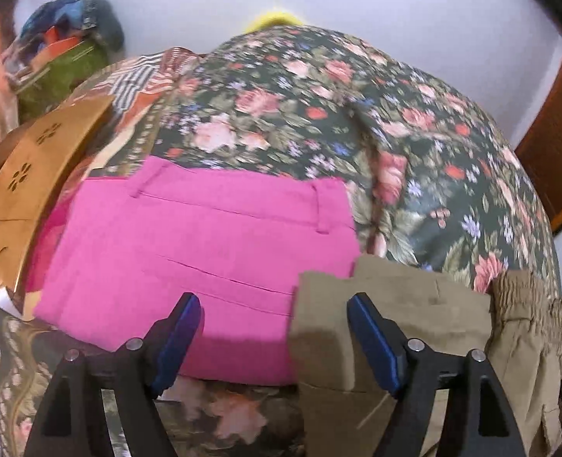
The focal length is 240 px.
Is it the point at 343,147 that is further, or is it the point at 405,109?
the point at 405,109

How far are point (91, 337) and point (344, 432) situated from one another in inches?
6.30

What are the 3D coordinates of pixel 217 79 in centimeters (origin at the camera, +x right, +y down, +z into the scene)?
(-10.2, -24.4, 32.4)

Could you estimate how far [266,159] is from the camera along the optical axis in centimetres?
24.3

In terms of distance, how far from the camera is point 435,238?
6.55 inches

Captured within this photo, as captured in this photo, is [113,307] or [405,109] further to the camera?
[405,109]

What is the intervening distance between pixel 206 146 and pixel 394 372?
287 millimetres

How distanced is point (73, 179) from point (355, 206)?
17.72 inches

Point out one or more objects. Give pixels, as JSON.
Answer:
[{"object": "khaki pants", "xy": [421, 306]}, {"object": "wooden board", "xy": [36, 171]}]

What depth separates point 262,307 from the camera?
5.40 inches

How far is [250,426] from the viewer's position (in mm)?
96

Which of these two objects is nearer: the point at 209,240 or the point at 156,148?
the point at 209,240

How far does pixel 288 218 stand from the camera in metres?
0.174

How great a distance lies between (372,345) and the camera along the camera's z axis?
0.254ft

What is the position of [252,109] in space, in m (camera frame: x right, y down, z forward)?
(-0.036, -0.154, 0.280)

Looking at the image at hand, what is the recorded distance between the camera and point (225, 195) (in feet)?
0.600

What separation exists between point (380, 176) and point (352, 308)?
128mm

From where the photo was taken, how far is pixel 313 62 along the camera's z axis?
0.339 meters
